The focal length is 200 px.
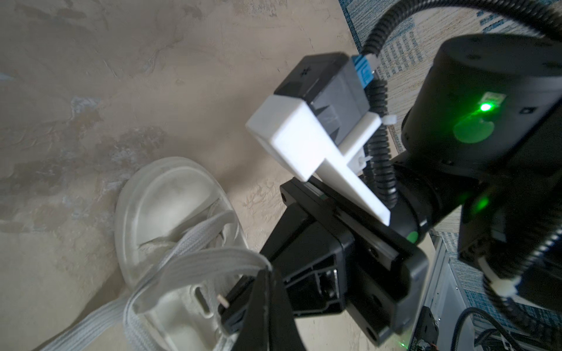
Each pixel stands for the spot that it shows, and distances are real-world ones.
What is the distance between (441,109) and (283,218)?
0.371ft

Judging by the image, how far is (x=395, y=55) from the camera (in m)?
0.468

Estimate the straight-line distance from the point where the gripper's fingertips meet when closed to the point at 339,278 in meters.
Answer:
0.048

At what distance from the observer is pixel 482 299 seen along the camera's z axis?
22.33 inches

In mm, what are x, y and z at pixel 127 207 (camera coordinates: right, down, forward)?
(-104, 26, 144)

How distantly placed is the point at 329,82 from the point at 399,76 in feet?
1.748

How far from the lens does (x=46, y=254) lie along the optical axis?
0.478 ft

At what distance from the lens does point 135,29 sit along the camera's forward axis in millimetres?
204

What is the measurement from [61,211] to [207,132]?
13.7cm

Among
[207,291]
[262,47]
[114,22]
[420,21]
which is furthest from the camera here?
[420,21]

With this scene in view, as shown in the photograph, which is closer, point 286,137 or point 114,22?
point 286,137

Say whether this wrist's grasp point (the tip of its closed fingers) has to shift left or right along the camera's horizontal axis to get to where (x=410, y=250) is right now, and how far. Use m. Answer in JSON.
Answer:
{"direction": "right", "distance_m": 0.069}

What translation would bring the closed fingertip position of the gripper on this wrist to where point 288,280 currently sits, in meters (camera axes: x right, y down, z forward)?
(0.011, 0.008, 0.017)

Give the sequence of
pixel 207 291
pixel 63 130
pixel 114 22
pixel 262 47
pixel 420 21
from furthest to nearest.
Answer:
pixel 420 21
pixel 262 47
pixel 114 22
pixel 63 130
pixel 207 291

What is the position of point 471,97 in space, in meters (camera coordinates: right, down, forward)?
(0.104, -0.035, 0.101)

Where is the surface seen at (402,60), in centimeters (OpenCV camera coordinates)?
(31.5, -23.9, 46.2)

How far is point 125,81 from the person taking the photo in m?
0.191

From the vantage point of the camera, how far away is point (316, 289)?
0.429 ft

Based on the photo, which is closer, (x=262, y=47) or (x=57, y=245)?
(x=57, y=245)

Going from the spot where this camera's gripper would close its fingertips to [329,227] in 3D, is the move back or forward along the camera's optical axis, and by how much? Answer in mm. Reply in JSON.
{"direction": "forward", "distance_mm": 21}

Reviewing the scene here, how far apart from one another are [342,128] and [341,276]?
0.082 meters

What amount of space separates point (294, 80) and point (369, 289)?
0.373 feet

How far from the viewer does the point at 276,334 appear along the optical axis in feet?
0.195

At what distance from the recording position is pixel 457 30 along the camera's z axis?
0.383 m

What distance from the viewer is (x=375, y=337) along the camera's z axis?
0.385 feet

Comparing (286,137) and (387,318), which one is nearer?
(286,137)

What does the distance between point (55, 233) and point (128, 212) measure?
6.3 cm
